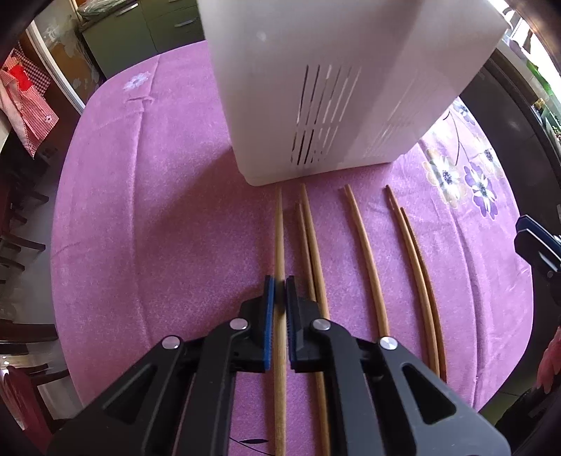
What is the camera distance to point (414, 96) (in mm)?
77

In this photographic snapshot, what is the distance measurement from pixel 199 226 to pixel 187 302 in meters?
0.052

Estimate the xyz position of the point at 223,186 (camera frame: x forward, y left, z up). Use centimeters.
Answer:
(14.9, 3.9, 3.1)

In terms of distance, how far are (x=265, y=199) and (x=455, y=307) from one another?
0.184 m

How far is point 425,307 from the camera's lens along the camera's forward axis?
0.415 feet

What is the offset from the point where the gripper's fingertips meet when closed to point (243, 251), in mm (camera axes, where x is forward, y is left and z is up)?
(6, 22, 21)

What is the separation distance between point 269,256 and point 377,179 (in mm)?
103

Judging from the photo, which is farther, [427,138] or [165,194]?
[427,138]

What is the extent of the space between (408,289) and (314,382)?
0.093m

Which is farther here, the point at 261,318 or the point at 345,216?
the point at 345,216

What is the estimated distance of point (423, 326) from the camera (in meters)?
0.125

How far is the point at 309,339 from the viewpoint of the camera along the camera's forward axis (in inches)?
2.88

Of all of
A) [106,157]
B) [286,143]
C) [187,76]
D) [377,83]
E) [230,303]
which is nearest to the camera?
[377,83]

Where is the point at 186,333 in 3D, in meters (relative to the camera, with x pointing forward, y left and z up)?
(0.121, 0.060, -0.068)

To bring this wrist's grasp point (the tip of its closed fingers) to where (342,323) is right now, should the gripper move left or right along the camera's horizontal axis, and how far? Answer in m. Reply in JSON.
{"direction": "right", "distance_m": 0.042}

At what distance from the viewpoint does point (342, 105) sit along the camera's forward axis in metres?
0.083

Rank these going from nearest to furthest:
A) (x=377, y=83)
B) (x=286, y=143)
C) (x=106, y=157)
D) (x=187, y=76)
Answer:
(x=377, y=83) < (x=286, y=143) < (x=106, y=157) < (x=187, y=76)

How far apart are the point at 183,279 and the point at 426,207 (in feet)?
0.648

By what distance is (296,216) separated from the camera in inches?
5.67

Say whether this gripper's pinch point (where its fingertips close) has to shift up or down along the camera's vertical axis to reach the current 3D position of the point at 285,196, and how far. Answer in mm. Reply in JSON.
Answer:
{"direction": "up", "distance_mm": 58}

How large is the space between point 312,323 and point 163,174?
0.151 m

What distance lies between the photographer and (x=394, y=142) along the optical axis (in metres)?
0.125

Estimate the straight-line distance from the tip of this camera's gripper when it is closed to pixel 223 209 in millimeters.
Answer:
63

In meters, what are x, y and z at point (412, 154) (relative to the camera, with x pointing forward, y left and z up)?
(0.166, -0.127, 0.072)

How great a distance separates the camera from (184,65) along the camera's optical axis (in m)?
0.195

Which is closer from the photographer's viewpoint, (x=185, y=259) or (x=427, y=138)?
(x=185, y=259)

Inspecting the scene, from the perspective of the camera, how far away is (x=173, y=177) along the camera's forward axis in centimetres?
15.0
